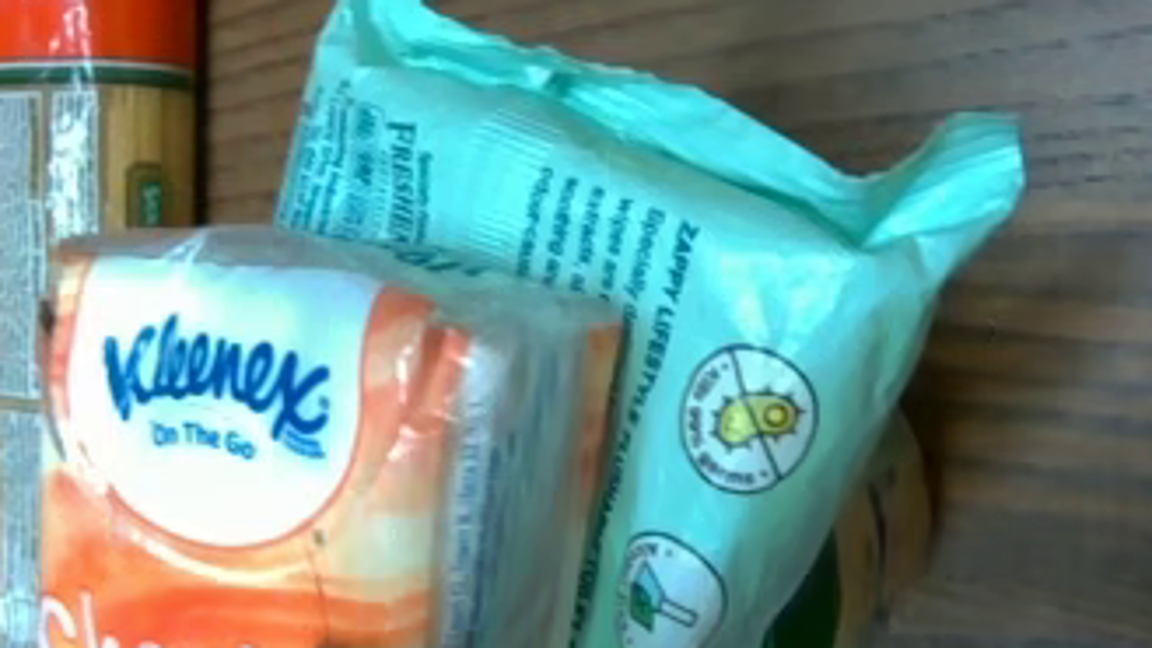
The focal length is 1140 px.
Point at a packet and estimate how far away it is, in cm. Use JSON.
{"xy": [330, 436], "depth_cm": 9.4}
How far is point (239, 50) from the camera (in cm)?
28.0
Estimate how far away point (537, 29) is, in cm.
23.4
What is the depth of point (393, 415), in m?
0.092
